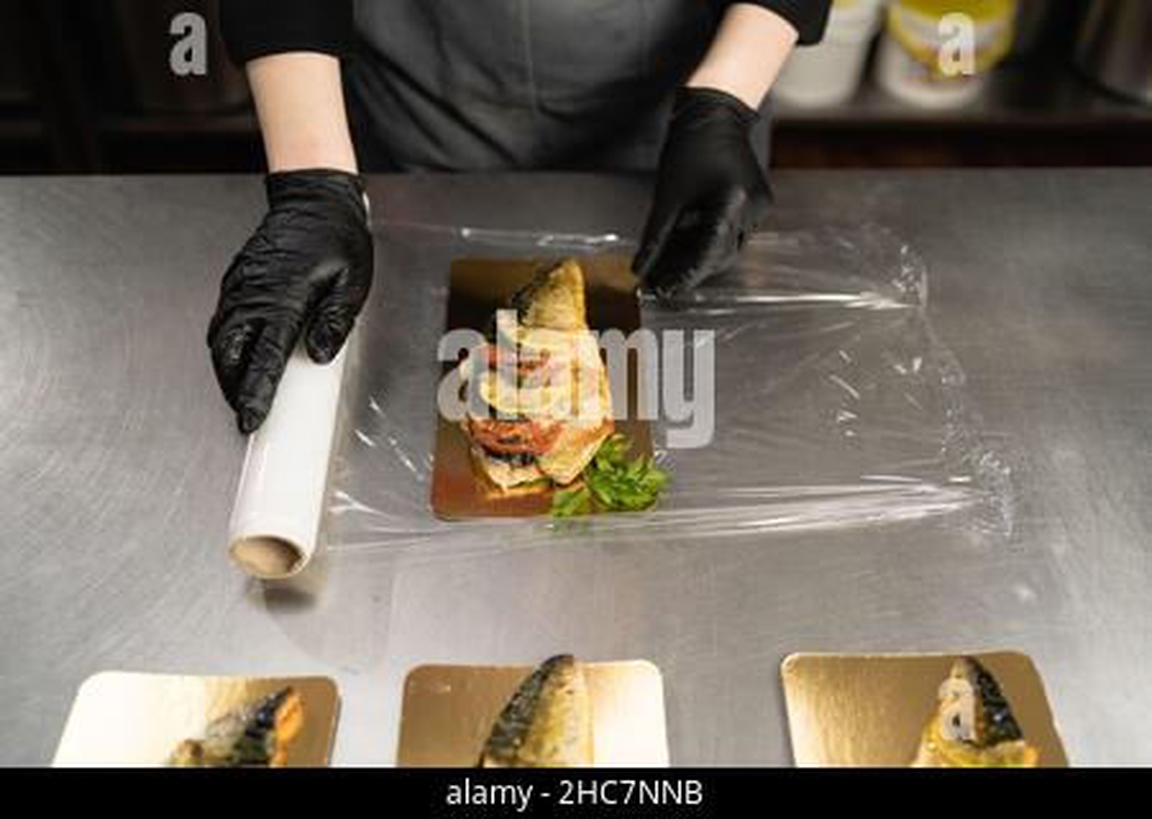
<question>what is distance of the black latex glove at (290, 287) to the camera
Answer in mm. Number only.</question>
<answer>1062</answer>
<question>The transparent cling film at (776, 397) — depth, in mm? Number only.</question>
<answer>1109</answer>
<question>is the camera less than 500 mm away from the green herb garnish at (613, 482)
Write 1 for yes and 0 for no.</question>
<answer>0</answer>
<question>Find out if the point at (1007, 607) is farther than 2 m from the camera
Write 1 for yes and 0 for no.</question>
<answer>0</answer>
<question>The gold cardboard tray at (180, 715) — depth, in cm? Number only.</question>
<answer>94.4</answer>
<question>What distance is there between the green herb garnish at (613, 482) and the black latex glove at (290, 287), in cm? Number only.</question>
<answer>23.1</answer>
